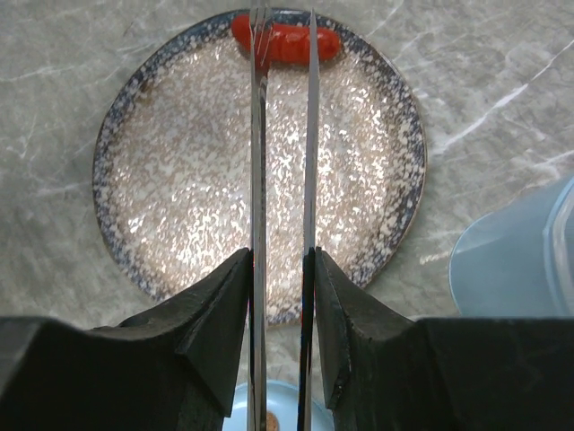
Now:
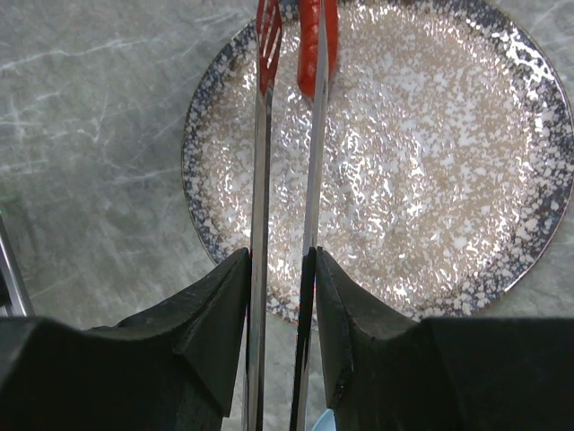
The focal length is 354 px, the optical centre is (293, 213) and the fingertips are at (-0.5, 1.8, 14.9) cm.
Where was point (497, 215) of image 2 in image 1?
[367, 214]
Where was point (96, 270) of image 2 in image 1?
[14, 277]
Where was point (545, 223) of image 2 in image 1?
[402, 219]
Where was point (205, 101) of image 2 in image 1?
[118, 120]
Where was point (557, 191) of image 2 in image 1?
[412, 191]
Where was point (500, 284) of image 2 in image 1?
[364, 275]
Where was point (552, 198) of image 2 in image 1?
[408, 197]
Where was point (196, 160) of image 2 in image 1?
[107, 171]
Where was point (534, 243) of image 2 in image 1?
[392, 237]
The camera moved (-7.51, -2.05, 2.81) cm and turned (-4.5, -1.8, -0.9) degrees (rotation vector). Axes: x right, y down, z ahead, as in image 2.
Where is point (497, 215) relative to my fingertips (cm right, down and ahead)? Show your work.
Same point in image 1: (367, 214)
Lens distortion: small
Without the rotation = (367, 214) rotated by (4.5, 1.8, 0.9) degrees = (379, 187)
Shift in x = 379 - 497 = -118 px
Pixels from centre = 379 - 293 = 86 px
Depth = (focal length · move right - pixels from centre · move ahead) / shift = (354 · (-7.51) - 86 · 2.81) / (-118) = (-2658.54 - 241.66) / (-118) = -2900.2 / (-118) = 24.6 cm
Right of the camera = (x - centre x) · depth / focal length = (497 - 293) · 24.6 / 354 = 14.2 cm
Down from the camera = (y - centre y) · depth / focal length = (215 - 213) · 24.6 / 354 = 0.1 cm
From the fingertips = (right, down, depth) - fingertips = (14.2, 0.1, 24.6) - (-0.5, 1.8, 14.9) = (14.7, -1.7, 9.7) cm
Between the fingers? no
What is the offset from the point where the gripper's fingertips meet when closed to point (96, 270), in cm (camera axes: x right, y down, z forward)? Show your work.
Same point in image 1: (14, 277)
Lens distortion: small
Without the rotation = (14, 277) rotated by (4.5, 1.8, 0.9) degrees = (34, 243)
Shift in x = 34 - 96 = -62 px
Pixels from centre = 34 - 293 = -259 px
Depth = (focal length · move right - pixels from centre · move ahead) / shift = (354 · (-7.51) - (-259) · 2.81) / (-62) = (-2658.54 - (-727.79)) / (-62) = -1930.75 / (-62) = 31.1 cm
Right of the camera ≈ -17.5 cm
Down from the camera ≈ 5.1 cm
From the fingertips = (right, down, depth) - fingertips = (-17.5, 5.1, 31.1) - (-0.5, 1.8, 14.9) = (-17.0, 3.3, 16.2) cm
Between the fingers? no
